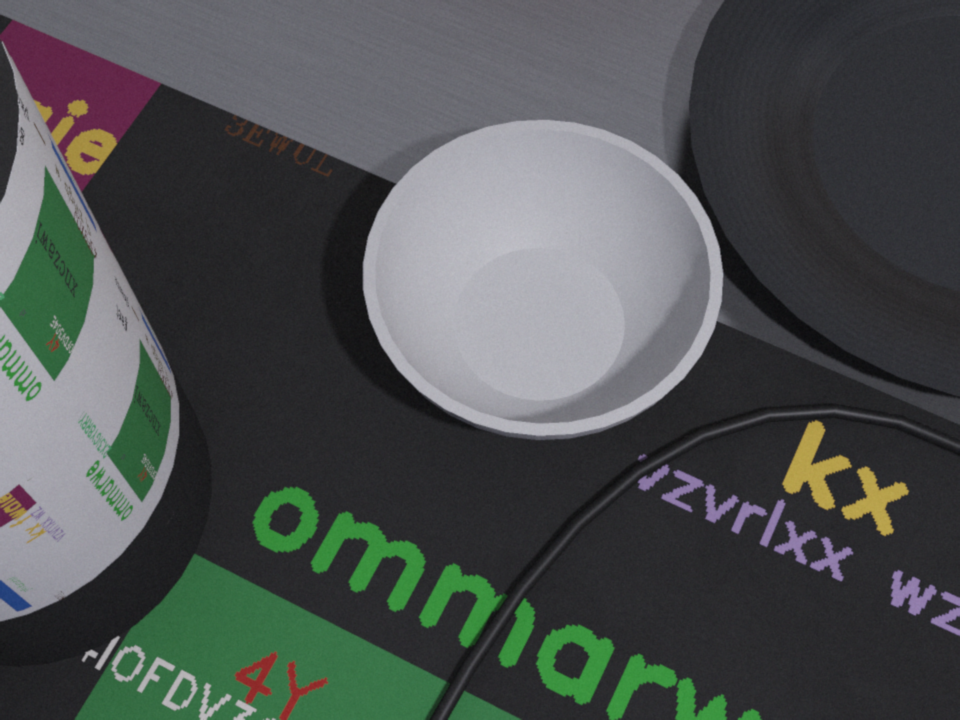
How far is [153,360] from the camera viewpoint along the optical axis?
28.8 centimetres

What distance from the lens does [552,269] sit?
0.367 metres

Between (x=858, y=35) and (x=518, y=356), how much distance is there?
146 millimetres

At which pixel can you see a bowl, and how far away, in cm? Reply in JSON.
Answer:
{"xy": [542, 279], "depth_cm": 36.5}

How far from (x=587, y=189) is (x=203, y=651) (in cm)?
15.5

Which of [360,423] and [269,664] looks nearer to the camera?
[269,664]

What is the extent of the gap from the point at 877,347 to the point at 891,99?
3.44 inches

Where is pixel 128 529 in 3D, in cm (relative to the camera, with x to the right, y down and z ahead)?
(-7.7, 3.7, 29.3)

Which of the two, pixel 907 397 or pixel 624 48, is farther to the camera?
pixel 624 48

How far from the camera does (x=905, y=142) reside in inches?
15.08

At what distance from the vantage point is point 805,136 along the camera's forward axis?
383mm

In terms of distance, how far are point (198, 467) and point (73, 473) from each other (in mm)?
73

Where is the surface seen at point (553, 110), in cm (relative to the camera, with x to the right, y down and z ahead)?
(2.2, -7.4, 39.6)

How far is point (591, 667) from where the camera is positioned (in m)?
0.325

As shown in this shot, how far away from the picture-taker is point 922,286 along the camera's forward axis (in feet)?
1.186

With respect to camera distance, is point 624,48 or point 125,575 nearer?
point 125,575

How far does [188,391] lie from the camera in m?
0.357

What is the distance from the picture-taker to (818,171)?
379 mm
